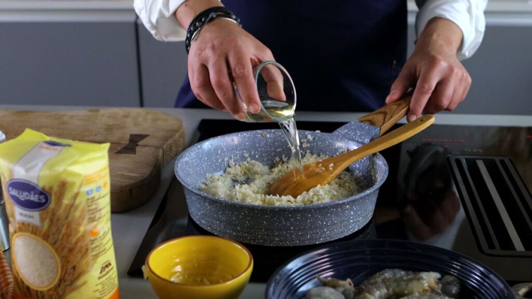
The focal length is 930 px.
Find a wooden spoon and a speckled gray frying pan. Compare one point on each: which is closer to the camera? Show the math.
Wooden spoon: at (342, 161), depth ≈ 129.2 cm
Speckled gray frying pan: at (285, 217), depth ≈ 114.4 cm
Comparison: 114.4 < 129.2
Closer: speckled gray frying pan
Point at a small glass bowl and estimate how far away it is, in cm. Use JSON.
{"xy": [271, 94], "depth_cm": 129.0}
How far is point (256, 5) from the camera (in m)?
1.720
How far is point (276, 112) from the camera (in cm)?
128.8
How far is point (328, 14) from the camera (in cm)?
170.2
